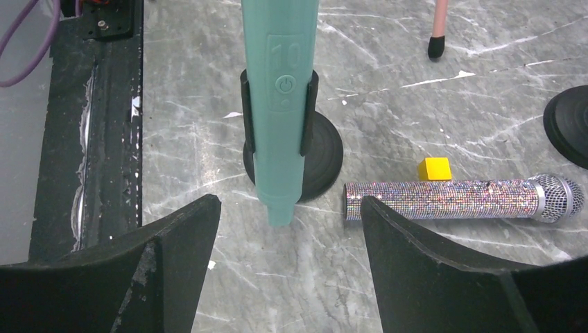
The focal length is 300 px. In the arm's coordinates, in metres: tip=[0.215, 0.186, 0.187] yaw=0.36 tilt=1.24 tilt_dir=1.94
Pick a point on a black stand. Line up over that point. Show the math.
Black stand: at (566, 109)
Spot straight below the gripper: (299, 245)
Error right in the picture ≈ 0.315 m
Error up in the picture ≈ 0.154 m
Picture right, in the arm's axes = (cos(yaw), sin(yaw)) = (cos(0.36), sin(0.36)) = (0.936, 0.352)
Picture up, in the arm's axes = (-sin(yaw), cos(yaw)) = (-0.352, 0.936)
Move = error right · picture right + error up · picture up = 0.315 · (0.936, 0.352) + 0.154 · (-0.352, 0.936) = (0.241, 0.255) m
Goal = tip + move = (0.215, 0.186) + (0.241, 0.255) = (0.456, 0.441) m
Length of the move = √(0.241² + 0.255²) = 0.351 m
Lined up to begin with (within 0.02 m)? 0.351 ≥ 0.02, so no
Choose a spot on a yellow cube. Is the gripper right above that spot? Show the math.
Yellow cube: at (433, 166)
Spot straight below the gripper: (299, 245)
Error right in the picture ≈ 0.144 m
Error up in the picture ≈ 0.078 m
Picture right, in the arm's axes = (cos(yaw), sin(yaw)) = (cos(0.36), sin(0.36)) = (0.936, 0.352)
Picture up, in the arm's axes = (-sin(yaw), cos(yaw)) = (-0.352, 0.936)
Move = error right · picture right + error up · picture up = 0.144 · (0.936, 0.352) + 0.078 · (-0.352, 0.936) = (0.107, 0.124) m
Goal = tip + move = (0.215, 0.186) + (0.107, 0.124) = (0.322, 0.310) m
Length of the move = √(0.107² + 0.124²) = 0.164 m
Lined up (within 0.02 m)? 0.164 ≥ 0.02, so no
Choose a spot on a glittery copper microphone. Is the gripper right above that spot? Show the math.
Glittery copper microphone: at (543, 198)
Spot straight below the gripper: (299, 245)
Error right in the picture ≈ 0.237 m
Error up in the picture ≈ 0.039 m
Picture right, in the arm's axes = (cos(yaw), sin(yaw)) = (cos(0.36), sin(0.36)) = (0.936, 0.352)
Picture up, in the arm's axes = (-sin(yaw), cos(yaw)) = (-0.352, 0.936)
Move = error right · picture right + error up · picture up = 0.237 · (0.936, 0.352) + 0.039 · (-0.352, 0.936) = (0.208, 0.120) m
Goal = tip + move = (0.215, 0.186) + (0.208, 0.120) = (0.423, 0.306) m
Length of the move = √(0.208² + 0.120²) = 0.240 m
Lined up (within 0.02 m)? 0.240 ≥ 0.02, so no
